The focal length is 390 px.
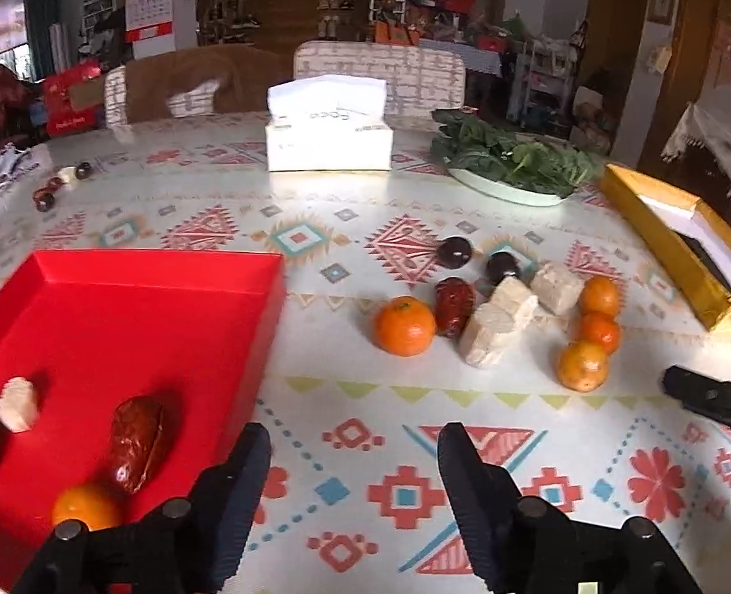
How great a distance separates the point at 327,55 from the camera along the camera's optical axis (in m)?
0.79

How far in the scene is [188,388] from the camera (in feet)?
0.66

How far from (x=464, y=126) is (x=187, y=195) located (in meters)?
0.34

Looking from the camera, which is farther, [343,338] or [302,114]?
[302,114]

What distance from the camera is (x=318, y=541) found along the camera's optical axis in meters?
0.15

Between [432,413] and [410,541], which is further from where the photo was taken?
[432,413]

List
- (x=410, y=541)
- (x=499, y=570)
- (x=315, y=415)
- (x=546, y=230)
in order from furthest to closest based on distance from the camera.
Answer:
1. (x=546, y=230)
2. (x=315, y=415)
3. (x=410, y=541)
4. (x=499, y=570)

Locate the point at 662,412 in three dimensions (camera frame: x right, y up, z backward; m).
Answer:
(0.213, -0.076, -0.208)

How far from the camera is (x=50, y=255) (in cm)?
24.4

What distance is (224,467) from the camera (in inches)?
3.42

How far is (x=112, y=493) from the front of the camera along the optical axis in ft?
0.44

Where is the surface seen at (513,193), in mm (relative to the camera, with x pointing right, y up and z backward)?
(163, 116, -399)

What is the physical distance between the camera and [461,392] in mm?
217

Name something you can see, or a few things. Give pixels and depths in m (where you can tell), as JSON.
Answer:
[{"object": "tissue box", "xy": [328, 135], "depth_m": 0.403}, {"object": "pale chunk", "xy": [16, 405]}, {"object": "orange", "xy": [85, 508], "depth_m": 0.115}, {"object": "red tray", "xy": [104, 315], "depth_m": 0.238}]

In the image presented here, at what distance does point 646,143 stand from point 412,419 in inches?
119.32

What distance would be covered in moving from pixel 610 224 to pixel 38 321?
608 millimetres

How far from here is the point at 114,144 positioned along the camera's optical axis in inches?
21.71

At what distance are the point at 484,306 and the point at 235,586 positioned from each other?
202 mm
